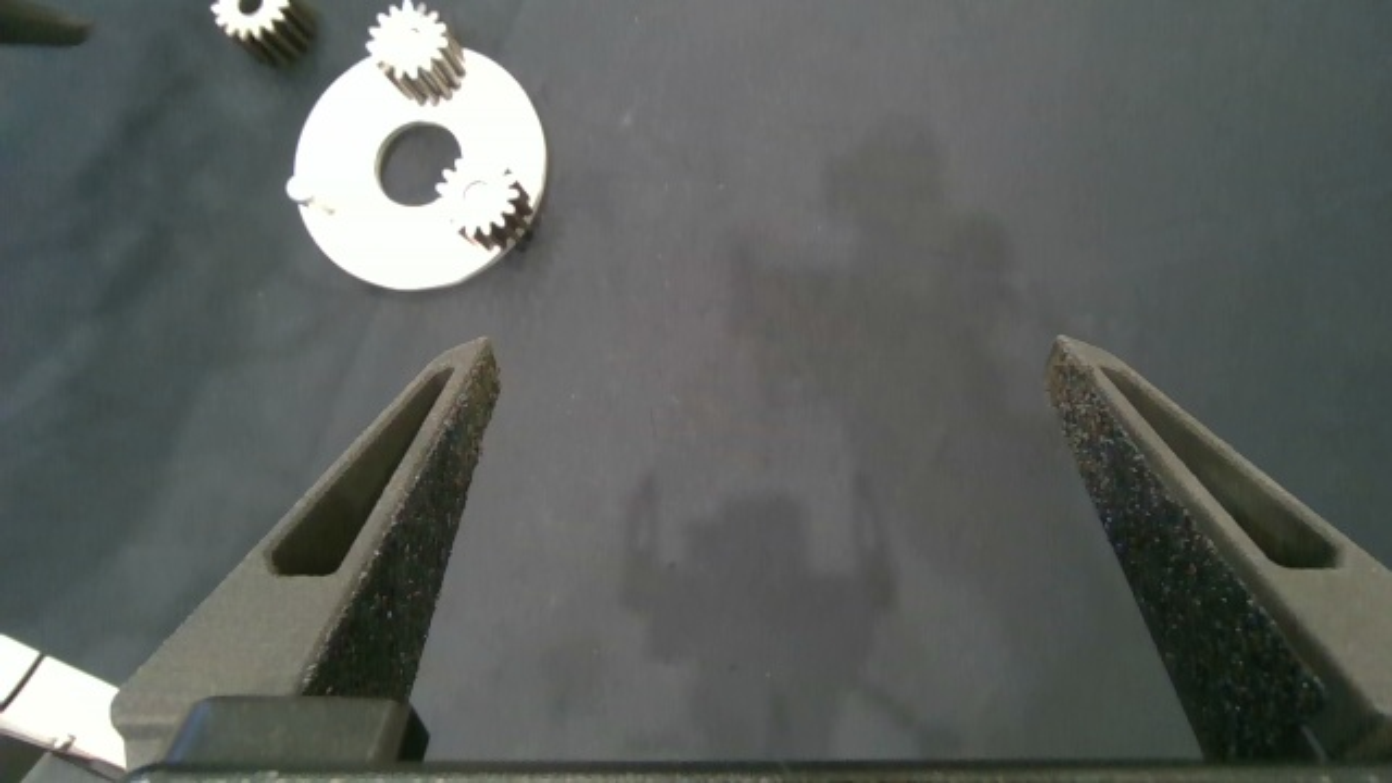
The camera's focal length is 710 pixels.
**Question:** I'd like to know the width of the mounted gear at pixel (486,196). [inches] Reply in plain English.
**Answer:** A grasp on the mounted gear at pixel (486,196) requires a jaw opening of about 1.8 inches.

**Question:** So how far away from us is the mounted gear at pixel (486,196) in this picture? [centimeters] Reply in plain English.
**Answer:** Seen from the camera, the mounted gear at pixel (486,196) lies at a depth of 34.5 centimeters.

